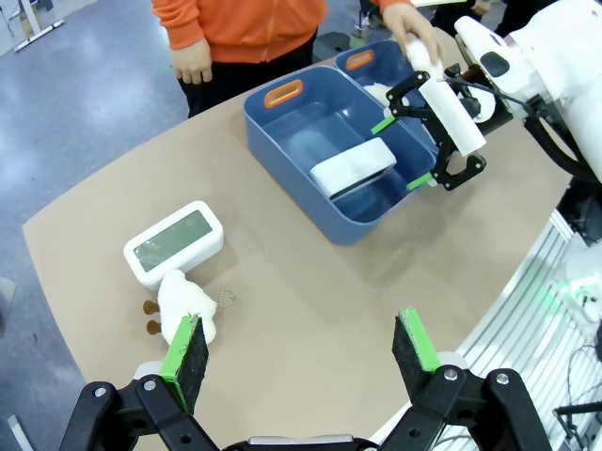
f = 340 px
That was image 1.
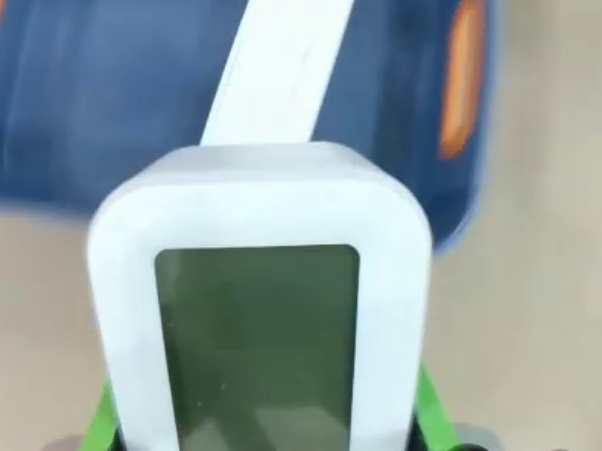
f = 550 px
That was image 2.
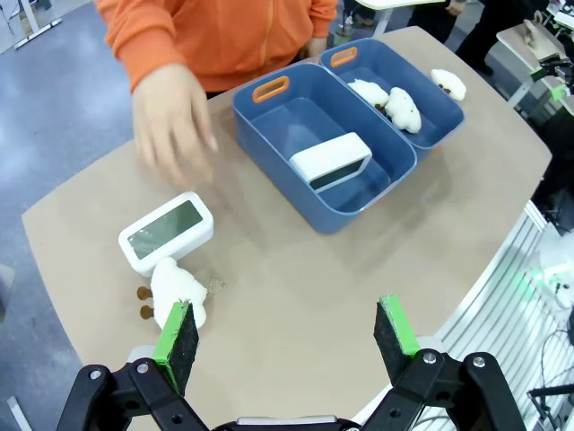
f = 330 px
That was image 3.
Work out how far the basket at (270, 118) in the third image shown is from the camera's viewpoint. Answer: ~59 cm
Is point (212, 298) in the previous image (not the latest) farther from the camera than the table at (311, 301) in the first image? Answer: no
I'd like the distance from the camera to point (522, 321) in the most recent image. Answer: ~67 cm
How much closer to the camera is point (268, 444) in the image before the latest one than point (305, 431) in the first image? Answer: 29 cm
